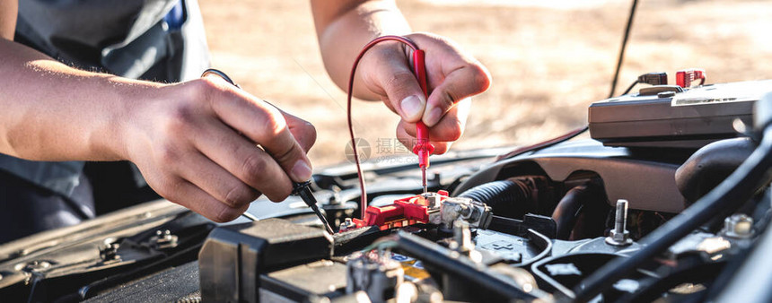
So how far away from us is pixel [694, 187] in this picture? No need to be exact. -> Approx. 69 centimetres.
By what amount is pixel [104, 17] deeper than the metal bolt near [620, 226]? No need to be exact. -> Approx. 47 centimetres.
Distance, the metal bolt near [620, 226] to pixel [60, 99]? No need to be exact. -> Approx. 48 centimetres.
